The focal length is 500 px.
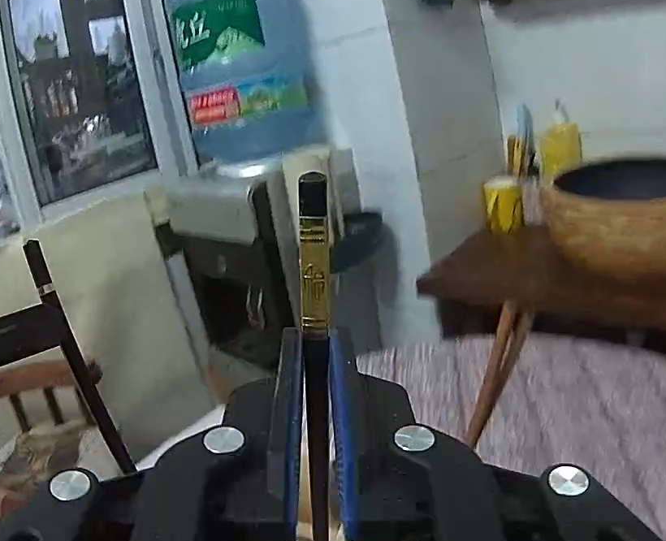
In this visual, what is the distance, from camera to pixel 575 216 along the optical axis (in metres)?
0.741

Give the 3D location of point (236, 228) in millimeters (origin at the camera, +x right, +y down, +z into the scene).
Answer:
(-178, -76, 910)

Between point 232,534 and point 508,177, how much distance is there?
3.853ft

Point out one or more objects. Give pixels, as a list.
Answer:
- gold band [313, 283]

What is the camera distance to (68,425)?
0.838 meters

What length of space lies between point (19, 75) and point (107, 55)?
0.237 metres

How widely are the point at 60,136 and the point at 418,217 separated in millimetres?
803

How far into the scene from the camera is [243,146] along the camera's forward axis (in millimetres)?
951

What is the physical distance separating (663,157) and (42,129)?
1336 mm

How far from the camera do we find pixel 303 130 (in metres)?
0.997

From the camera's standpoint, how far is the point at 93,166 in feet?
3.390

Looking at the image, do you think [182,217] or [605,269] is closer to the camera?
[605,269]

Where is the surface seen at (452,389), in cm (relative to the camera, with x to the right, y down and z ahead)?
(15.1, 15.2, 60.9)

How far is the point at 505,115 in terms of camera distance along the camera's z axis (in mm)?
1166

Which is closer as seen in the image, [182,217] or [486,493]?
[486,493]

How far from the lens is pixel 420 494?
0.239ft

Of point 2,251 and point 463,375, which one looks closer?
point 463,375

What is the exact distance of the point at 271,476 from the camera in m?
0.076
